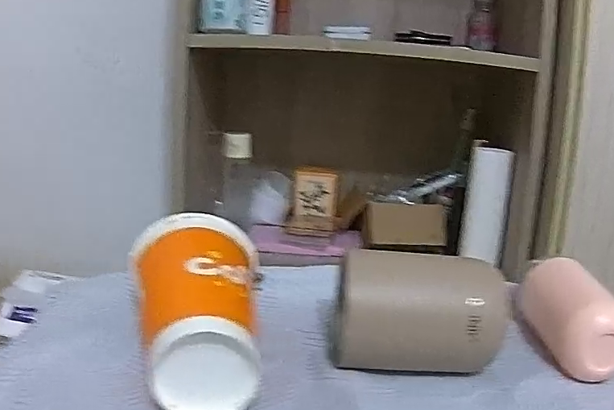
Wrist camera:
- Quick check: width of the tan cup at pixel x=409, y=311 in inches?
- Approximately 2.8 inches.
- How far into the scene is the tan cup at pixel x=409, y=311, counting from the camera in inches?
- Approximately 13.7 inches.
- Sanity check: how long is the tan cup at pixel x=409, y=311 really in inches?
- Approximately 4.1 inches.
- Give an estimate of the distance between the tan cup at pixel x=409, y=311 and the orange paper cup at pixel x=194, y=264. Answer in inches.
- Approximately 5.1 inches.
